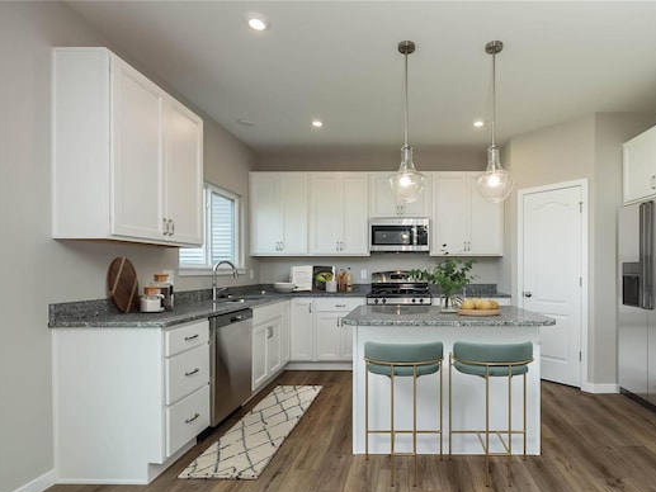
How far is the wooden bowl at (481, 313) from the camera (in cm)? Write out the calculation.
Endpoints: (457, 313), (500, 313)
True size: about 27.0 cm
Apparent size = 500 - 457 = 43 px
Focal length: about 380 px
Distance from the camera = focal length * true size / apparent size = 380 * 27.0 / 43 = 238.6 cm
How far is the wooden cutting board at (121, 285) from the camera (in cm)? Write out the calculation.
Endpoints: (122, 256), (122, 313)
True size: about 38.7 cm
Apparent size = 313 - 256 = 57 px
Distance from the camera = focal length * true size / apparent size = 380 * 38.7 / 57 = 258.0 cm
